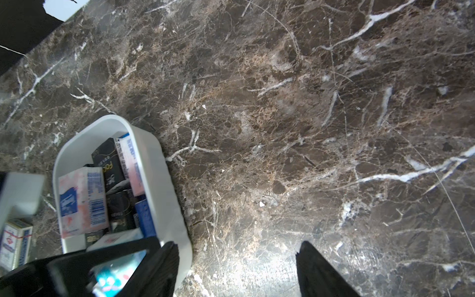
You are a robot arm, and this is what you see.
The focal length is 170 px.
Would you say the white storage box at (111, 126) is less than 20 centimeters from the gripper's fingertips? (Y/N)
N
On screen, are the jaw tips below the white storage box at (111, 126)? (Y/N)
Y
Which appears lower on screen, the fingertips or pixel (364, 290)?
pixel (364, 290)
